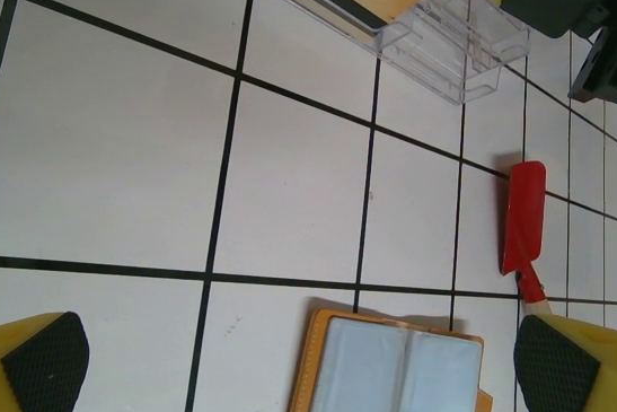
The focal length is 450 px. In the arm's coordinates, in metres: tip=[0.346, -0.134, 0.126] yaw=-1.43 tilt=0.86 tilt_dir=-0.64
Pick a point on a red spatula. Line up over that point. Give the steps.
Red spatula: pixel (528, 175)
Going straight down, the gripper lands at: (120, 279)
Offset right in the image ≈ 0.323 m
Offset up in the image ≈ 0.061 m
Image right, in the arm's axes = (cos(yaw), sin(yaw)) = (cos(-1.43), sin(-1.43)) = (0.140, -0.990)
Image up, in the arm's axes = (-sin(yaw), cos(yaw)) = (0.990, 0.140)
Move = offset right × image right + offset up × image up = 0.323 × (0.140, -0.990) + 0.061 × (0.990, 0.140) = (0.106, -0.311) m
Goal = tip + move = (0.346, -0.134) + (0.106, -0.311) = (0.452, -0.445) m
Length of the move = √(0.106² + (-0.311)²) = 0.329 m
Already lined up (within 0.02 m)? 0.329 ≥ 0.02, so no
